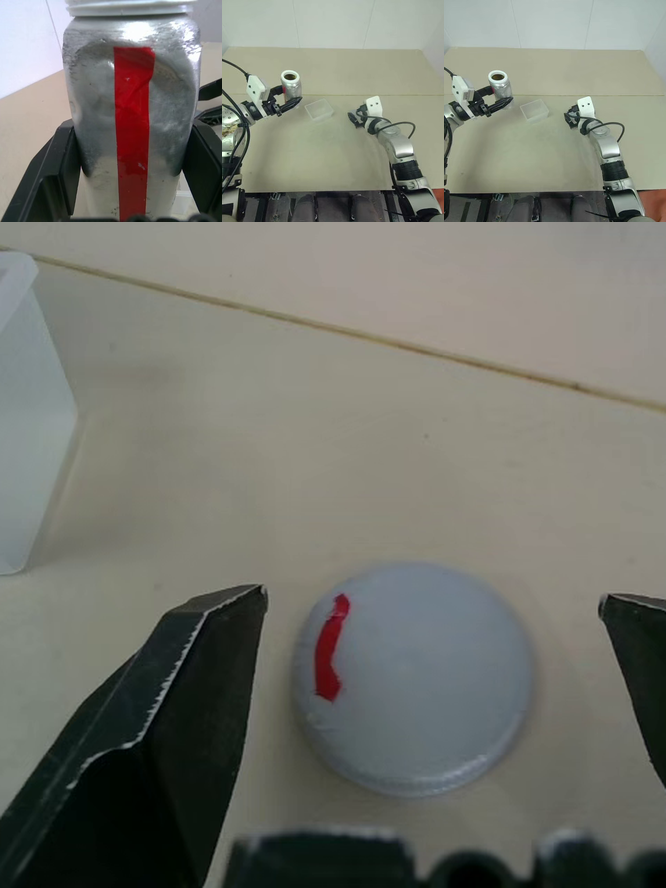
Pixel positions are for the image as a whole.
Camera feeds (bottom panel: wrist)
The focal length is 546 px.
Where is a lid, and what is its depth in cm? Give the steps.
Position in the image: (415, 674)
Edge pixels: (293, 680), (533, 680)
Size in pixels = 533 - 293 = 240 px
Actual size ≈ 5.2 cm
Distance from the camera = focal length · actual size / size in pixels = 546 · 5.2 / 240 = 11.8 cm
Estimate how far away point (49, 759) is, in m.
0.06
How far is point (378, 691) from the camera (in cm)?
11.2
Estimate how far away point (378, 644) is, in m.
0.12
